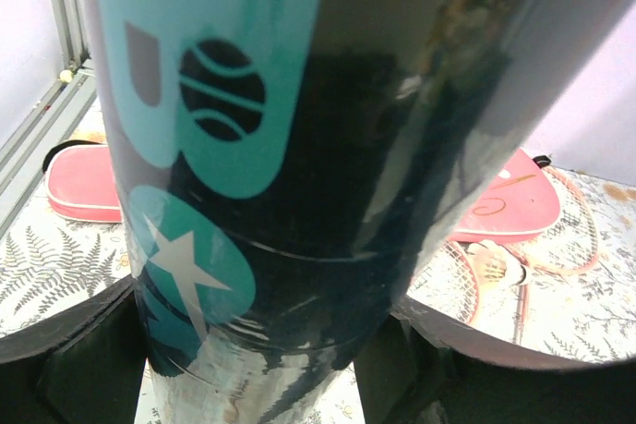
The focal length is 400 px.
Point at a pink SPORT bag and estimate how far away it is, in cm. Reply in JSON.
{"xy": [79, 185], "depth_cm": 43.5}
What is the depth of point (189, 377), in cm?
10.7
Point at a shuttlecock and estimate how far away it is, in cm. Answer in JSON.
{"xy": [500, 272], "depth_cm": 50.1}
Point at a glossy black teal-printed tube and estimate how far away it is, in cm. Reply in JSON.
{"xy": [318, 122], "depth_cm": 5.1}
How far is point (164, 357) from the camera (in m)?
0.108
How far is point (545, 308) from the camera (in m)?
0.489
